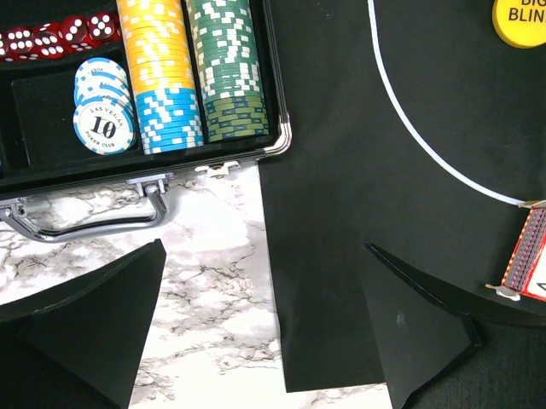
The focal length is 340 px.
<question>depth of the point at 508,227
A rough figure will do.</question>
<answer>25 centimeters</answer>
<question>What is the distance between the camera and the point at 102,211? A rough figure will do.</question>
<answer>26 centimeters</answer>
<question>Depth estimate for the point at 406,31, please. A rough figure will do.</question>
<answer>24 centimeters</answer>
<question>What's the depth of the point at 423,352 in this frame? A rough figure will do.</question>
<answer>9 centimeters</answer>
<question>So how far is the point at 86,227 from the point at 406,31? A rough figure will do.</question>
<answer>28 centimeters</answer>
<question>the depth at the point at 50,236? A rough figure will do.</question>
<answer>25 centimeters</answer>
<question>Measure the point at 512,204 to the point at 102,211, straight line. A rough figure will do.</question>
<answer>31 centimeters</answer>
